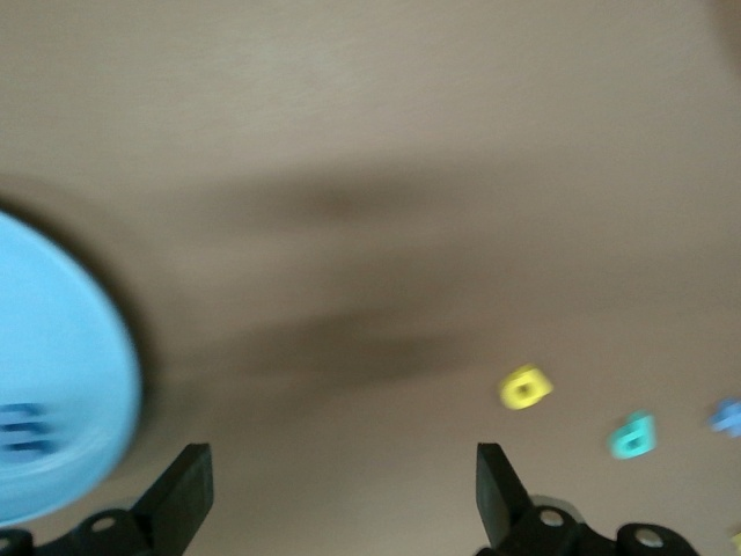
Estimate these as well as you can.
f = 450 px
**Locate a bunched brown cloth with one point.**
Not found

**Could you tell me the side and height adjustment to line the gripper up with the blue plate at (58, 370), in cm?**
Left: 17.1 centimetres, up: 0.5 centimetres

